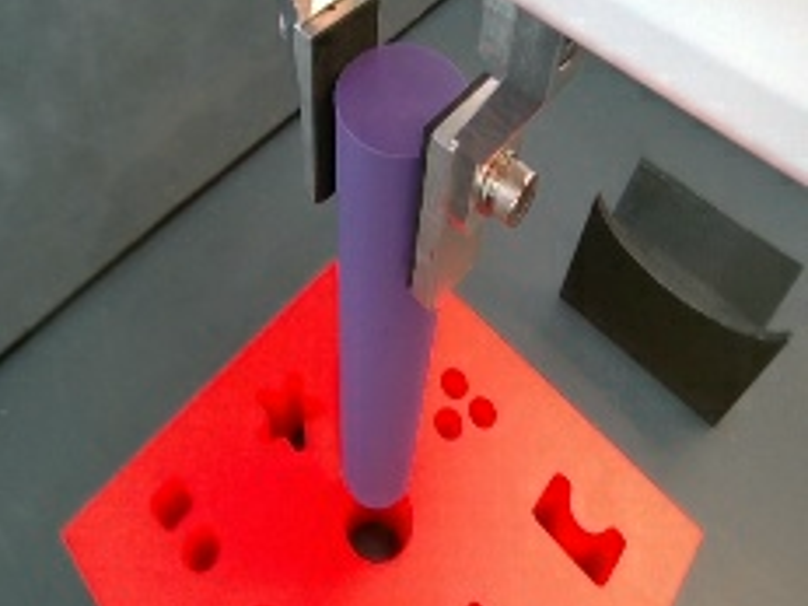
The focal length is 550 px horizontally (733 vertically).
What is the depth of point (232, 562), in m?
0.26
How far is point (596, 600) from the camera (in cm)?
25.6
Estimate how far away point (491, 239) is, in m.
0.42
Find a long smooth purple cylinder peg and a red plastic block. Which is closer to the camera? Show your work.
Long smooth purple cylinder peg: at (386, 99), depth ≈ 13.6 cm
Red plastic block: at (522, 586), depth ≈ 25.8 cm
Compare the depths: 13.6 < 25.8
Answer: long smooth purple cylinder peg
